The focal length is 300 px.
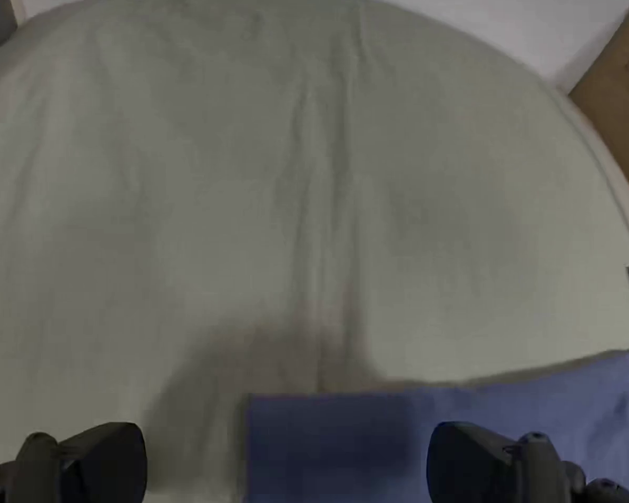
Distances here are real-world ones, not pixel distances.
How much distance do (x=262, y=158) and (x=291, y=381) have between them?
0.11m

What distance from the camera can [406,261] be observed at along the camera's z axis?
142mm

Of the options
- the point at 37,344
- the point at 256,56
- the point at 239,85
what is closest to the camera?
the point at 37,344

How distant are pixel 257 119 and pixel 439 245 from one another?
127mm

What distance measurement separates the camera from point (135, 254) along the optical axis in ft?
0.37

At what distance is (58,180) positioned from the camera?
0.401ft

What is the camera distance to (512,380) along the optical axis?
12.4 centimetres

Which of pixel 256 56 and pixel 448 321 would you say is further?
pixel 256 56

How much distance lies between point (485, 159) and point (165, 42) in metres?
0.29

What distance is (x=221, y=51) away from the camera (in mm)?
212

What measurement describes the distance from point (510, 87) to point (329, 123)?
0.39m

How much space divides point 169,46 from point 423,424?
1.060 feet

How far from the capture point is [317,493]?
81 millimetres

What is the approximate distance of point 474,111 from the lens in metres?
0.26

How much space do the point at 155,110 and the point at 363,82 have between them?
0.16 metres

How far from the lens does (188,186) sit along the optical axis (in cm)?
13.6

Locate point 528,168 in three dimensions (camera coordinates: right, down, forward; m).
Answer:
(0.201, -0.084, 0.233)

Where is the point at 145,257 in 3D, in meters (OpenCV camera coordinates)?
(-0.071, 0.001, 0.114)

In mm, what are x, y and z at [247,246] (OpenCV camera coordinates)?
(-28, -2, 126)

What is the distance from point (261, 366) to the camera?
0.10 m

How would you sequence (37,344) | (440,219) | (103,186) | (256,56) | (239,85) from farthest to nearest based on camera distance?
(256,56) > (239,85) > (440,219) > (103,186) > (37,344)

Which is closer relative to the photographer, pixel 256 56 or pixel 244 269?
pixel 244 269

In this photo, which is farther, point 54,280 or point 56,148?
point 56,148
